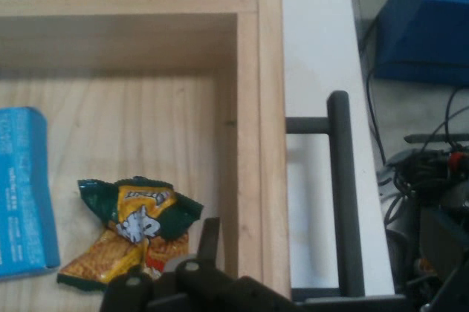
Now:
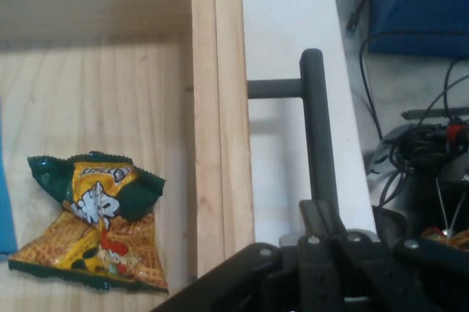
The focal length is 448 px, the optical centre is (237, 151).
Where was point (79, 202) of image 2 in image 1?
[124, 223]
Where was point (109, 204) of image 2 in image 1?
[150, 225]
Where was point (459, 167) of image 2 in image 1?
[460, 193]
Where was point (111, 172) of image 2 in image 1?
[153, 196]
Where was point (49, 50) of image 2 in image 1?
[93, 79]
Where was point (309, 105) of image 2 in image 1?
[336, 142]
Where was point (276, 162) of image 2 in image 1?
[299, 190]
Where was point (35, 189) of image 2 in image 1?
[78, 208]
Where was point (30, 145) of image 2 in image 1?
[75, 167]
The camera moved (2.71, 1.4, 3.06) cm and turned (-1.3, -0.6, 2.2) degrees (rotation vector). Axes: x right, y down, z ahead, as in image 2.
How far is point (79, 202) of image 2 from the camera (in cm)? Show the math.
Same point in image 1: (124, 223)
Lens distortion: small
Without the rotation = (124, 223) rotated by (1.3, 0.6, -2.2) degrees = (132, 217)
Parallax in x = 132 - 79 = 53 px
Pixels from centre = 132 - 237 = -105 px
Depth = (focal length * move right - pixels from centre * move ahead) / parallax = (448 * 2.71 - (-105) * 3.06) / 53 = (1214.08 - (-321.3)) / 53 = 1535.38 / 53 = 29.0 cm
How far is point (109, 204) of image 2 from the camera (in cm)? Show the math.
Same point in image 1: (150, 225)
Lens distortion: small
Without the rotation = (150, 225) rotated by (1.3, 0.6, -2.2) degrees = (158, 218)
Parallax in x = 158 - 109 = 49 px
Pixels from centre = 158 - 237 = -79 px
Depth = (focal length * move right - pixels from centre * move ahead) / parallax = (448 * 2.71 - (-79) * 3.06) / 49 = (1214.08 - (-241.74)) / 49 = 1455.82 / 49 = 29.7 cm
